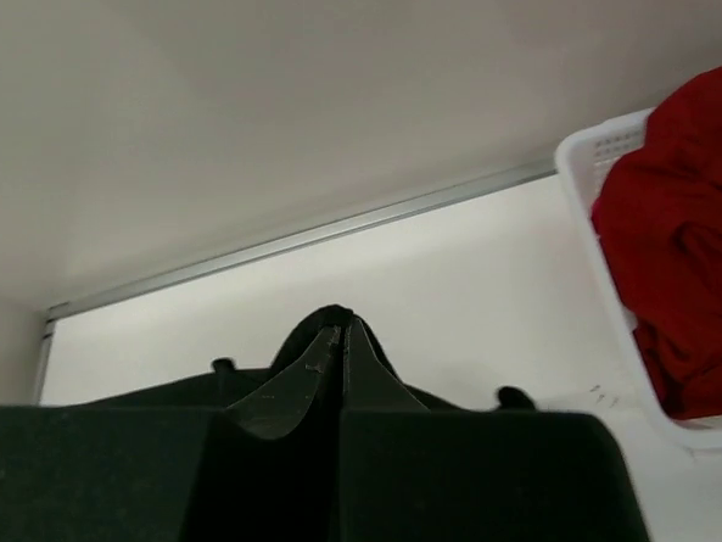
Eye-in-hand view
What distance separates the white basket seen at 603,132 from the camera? Close to 53.7 cm.
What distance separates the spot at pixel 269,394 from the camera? Close to 8.9 cm.
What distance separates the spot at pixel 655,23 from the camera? Close to 50.2 cm.
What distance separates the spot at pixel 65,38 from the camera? Close to 43.2 cm.
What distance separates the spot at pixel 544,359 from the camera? Close to 54.8 cm.
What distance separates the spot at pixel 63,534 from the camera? Close to 2.9 cm.
